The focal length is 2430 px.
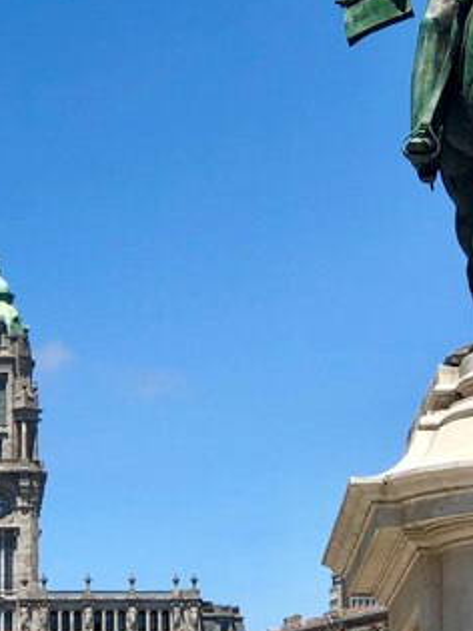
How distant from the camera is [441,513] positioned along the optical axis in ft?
47.8

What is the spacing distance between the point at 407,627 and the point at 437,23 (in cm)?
406

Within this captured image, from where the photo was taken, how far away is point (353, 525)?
52.5 feet

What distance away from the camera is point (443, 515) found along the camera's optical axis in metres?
14.6

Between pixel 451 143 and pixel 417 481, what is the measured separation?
9.67 ft

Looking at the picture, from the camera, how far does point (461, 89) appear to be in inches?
641

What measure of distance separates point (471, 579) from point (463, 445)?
0.82m

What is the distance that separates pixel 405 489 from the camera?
48.2ft

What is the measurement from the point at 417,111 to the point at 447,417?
2.33 meters

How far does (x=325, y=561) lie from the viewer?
58.9 ft

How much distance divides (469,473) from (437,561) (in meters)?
0.84

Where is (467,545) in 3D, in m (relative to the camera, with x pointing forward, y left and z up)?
(14.70, -1.41, -1.40)

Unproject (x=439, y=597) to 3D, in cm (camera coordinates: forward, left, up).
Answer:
(1490, -125, -174)

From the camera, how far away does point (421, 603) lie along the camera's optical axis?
1496cm

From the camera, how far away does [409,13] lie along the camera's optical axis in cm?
1731

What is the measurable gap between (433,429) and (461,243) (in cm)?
196

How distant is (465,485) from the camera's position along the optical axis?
14438mm

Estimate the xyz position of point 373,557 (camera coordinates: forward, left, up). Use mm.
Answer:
(15961, -904, -1597)
